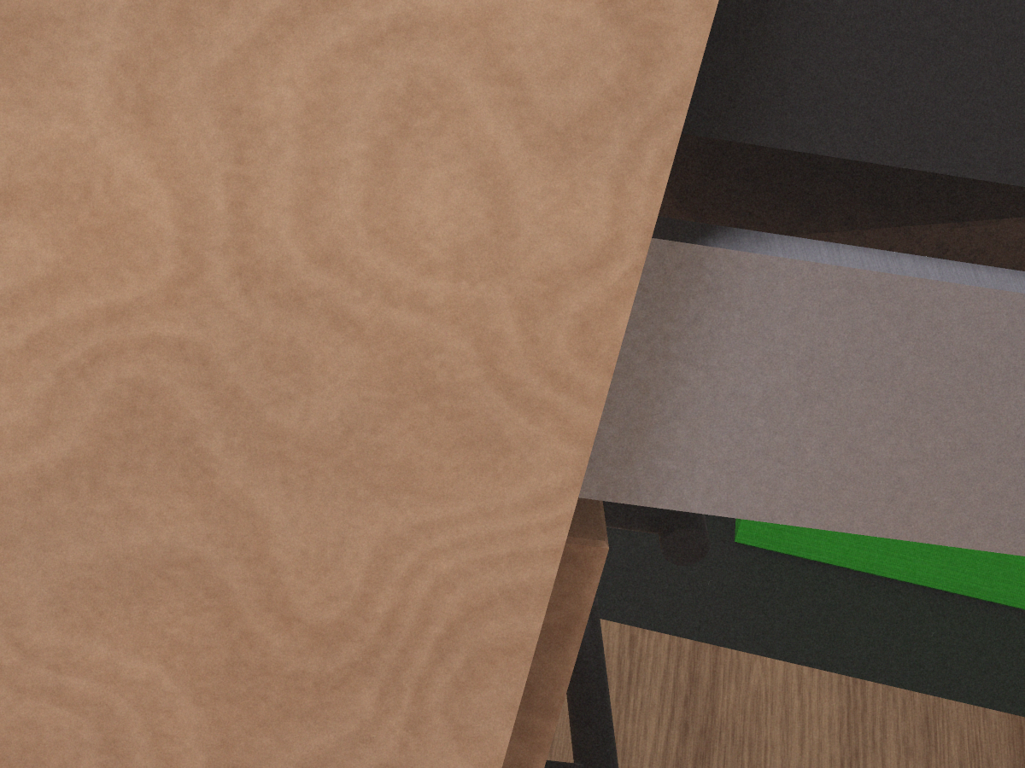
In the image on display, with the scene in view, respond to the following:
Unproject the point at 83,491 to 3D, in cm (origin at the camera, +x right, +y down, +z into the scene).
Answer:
(-8.0, 2.0, 48.1)

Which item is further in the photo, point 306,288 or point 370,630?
point 370,630

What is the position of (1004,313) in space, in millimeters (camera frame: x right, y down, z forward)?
(93, -13, 485)

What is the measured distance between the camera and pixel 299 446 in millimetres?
478

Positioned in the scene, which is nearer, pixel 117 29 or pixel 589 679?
pixel 117 29

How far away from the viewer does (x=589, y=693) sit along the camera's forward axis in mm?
647

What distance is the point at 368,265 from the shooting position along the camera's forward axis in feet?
1.50

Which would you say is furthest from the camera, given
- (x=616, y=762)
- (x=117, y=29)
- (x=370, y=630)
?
(x=616, y=762)

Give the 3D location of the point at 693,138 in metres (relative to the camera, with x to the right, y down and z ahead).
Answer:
(0.037, -0.050, 0.524)

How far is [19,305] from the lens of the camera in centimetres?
45.6

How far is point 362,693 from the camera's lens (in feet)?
1.69

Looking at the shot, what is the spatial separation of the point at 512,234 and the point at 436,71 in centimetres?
3.5

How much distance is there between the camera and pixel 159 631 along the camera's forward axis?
1.649ft

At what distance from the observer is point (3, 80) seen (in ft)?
1.41

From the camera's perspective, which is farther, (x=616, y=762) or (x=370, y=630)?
(x=616, y=762)

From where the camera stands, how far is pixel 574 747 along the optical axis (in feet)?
2.09

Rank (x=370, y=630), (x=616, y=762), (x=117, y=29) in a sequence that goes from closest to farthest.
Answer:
(x=117, y=29) < (x=370, y=630) < (x=616, y=762)

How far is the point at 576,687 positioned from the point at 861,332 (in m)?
0.19

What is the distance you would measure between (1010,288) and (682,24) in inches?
3.66

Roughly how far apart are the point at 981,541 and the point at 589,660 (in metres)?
0.16

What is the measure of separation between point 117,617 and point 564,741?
0.35m

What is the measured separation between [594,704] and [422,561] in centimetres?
16.0

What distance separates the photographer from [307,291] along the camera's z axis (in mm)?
458
